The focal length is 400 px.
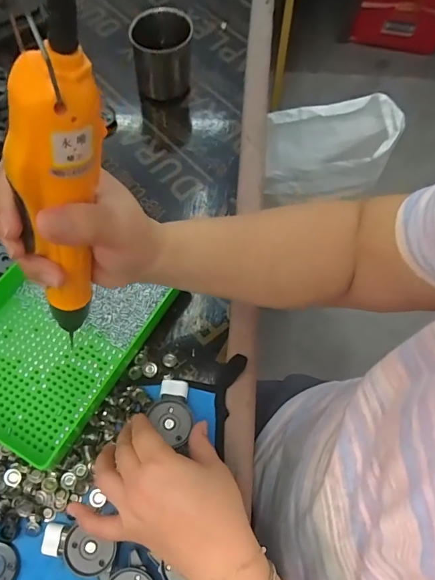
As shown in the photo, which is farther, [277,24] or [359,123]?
[277,24]

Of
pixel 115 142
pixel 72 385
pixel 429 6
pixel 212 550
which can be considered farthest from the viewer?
pixel 429 6

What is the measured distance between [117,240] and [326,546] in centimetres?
28.4

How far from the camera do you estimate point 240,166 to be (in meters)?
0.535

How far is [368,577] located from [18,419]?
12.12 inches

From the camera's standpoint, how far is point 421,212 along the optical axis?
308 millimetres

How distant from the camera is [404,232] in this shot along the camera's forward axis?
31.1 cm

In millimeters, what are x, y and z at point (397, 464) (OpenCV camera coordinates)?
(122, 120, 271)

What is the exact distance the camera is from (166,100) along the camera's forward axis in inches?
22.76

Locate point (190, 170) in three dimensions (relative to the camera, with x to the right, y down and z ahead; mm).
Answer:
(-36, -138, 522)

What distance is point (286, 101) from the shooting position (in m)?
2.053

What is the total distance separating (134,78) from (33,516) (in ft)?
1.822

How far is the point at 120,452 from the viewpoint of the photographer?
0.953 ft

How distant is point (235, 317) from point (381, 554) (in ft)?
0.798

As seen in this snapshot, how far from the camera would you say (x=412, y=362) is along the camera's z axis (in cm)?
30.6

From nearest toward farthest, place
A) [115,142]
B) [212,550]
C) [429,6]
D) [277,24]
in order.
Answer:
1. [212,550]
2. [115,142]
3. [277,24]
4. [429,6]

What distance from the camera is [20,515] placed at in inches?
12.06

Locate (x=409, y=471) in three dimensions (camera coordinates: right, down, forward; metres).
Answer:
(0.124, 0.120, 0.260)

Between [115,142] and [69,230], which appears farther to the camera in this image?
[115,142]

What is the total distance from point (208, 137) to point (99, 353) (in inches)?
12.80

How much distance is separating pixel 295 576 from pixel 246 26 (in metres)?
0.723

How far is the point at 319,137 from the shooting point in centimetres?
77.4

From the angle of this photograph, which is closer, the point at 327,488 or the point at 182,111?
the point at 327,488
